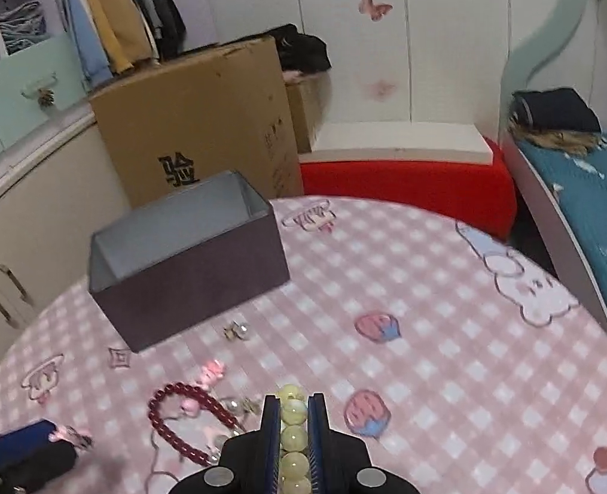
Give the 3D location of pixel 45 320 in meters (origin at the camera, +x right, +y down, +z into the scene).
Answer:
(-0.276, 0.066, 0.320)

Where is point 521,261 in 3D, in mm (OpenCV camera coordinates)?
(187, 6, 279)

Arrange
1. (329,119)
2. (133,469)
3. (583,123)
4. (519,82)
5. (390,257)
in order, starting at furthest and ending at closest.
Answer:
(329,119) > (519,82) > (583,123) > (390,257) > (133,469)

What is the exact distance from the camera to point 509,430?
17.2cm

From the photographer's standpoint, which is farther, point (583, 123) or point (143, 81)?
point (583, 123)

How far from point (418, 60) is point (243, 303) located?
137.3cm

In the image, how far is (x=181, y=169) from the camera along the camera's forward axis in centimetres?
94.5

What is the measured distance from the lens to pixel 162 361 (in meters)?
0.25

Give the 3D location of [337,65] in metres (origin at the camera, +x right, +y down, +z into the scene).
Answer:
(0.138, -0.741, 1.370)

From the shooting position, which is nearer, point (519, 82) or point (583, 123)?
point (583, 123)

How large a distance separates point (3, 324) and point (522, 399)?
90.9 cm

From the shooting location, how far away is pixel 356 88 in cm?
142.0

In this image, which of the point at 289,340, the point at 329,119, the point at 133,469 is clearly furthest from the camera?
the point at 329,119

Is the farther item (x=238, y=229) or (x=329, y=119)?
(x=329, y=119)

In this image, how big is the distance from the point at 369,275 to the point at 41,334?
0.33m

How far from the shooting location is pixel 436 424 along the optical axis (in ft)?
0.61

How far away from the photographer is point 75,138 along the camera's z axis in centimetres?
83.6

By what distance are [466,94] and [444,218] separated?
1.27 meters

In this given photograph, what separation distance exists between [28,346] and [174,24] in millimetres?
1319

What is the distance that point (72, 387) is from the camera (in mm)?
244

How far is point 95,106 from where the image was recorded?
33.30 inches

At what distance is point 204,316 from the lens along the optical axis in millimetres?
277

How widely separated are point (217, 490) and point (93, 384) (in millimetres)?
239
